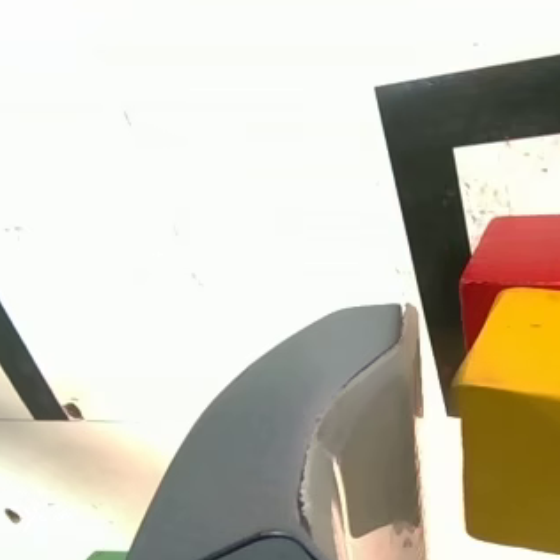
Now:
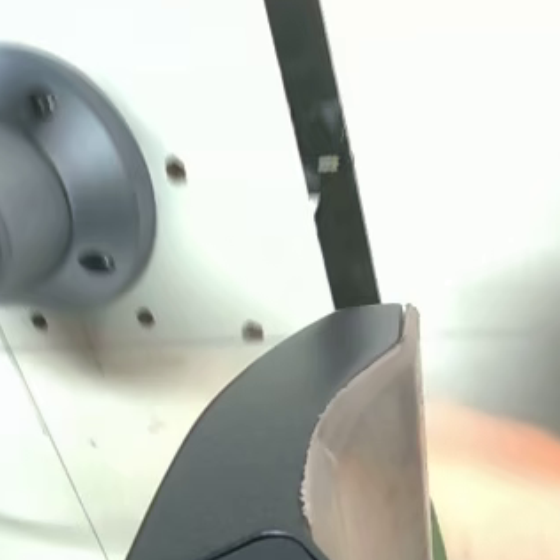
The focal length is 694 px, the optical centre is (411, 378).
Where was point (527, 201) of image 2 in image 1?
[130, 315]
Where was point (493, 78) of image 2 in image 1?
[65, 212]
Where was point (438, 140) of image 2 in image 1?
[43, 262]
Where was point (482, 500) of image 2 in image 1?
hidden
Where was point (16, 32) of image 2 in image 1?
out of view
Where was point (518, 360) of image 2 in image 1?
[175, 446]
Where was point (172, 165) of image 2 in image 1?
out of view
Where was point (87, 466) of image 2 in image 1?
out of view
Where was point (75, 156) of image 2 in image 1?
out of view
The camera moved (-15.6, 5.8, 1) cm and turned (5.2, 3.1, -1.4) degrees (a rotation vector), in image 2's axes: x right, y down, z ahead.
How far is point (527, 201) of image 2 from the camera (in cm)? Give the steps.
Match in image 1: (130, 315)
Lens distortion: small
Without the rotation = (130, 315) rotated by (-5.2, -3.1, 1.4) degrees = (88, 370)
Shift in x = 88 - 527 = -439 px
Pixels from centre = 88 - 411 = -323 px
Depth = (focal length × move right - pixels from centre × move ahead) / shift = (694 × (-15.6) - (-323) × 1) / (-439) = (-10826.4 - (-323)) / (-439) = -10503.4 / (-439) = 23.9 cm
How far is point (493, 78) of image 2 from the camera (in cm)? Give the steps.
Match in image 1: (65, 212)
Lens distortion: small
Without the rotation = (65, 212) rotated by (-5.2, -3.1, 1.4) degrees = (27, 265)
Shift in x = 27 - 493 = -466 px
Pixels from centre = 27 - 411 = -384 px
Depth = (focal length × move right - pixels from centre × move ahead) / shift = (694 × (-15.6) - (-384) × 1) / (-466) = (-10826.4 - (-384)) / (-466) = -10442.4 / (-466) = 22.4 cm
